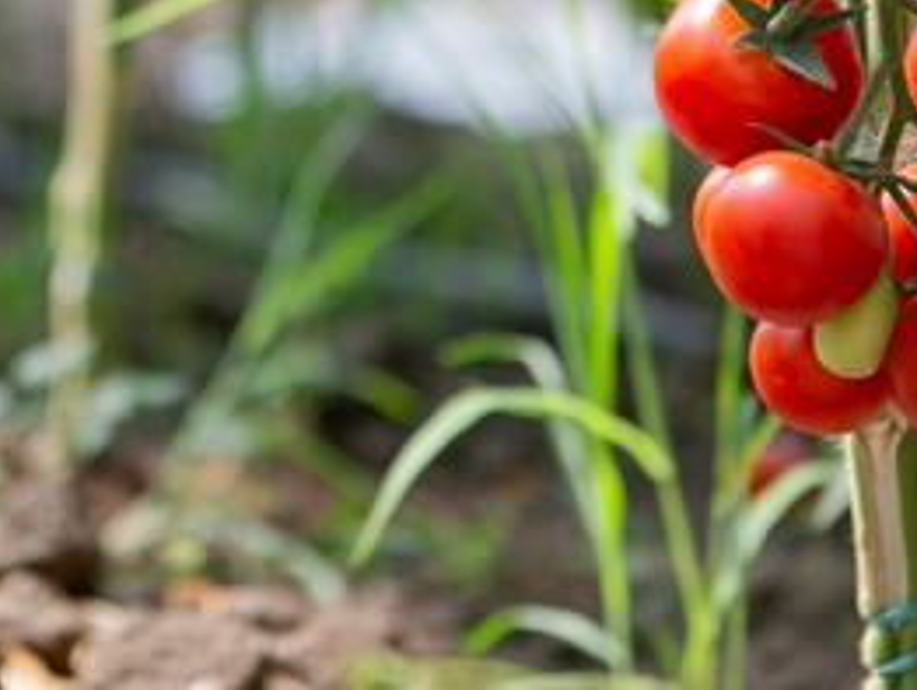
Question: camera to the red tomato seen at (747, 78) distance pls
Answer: approx. 55.8 cm

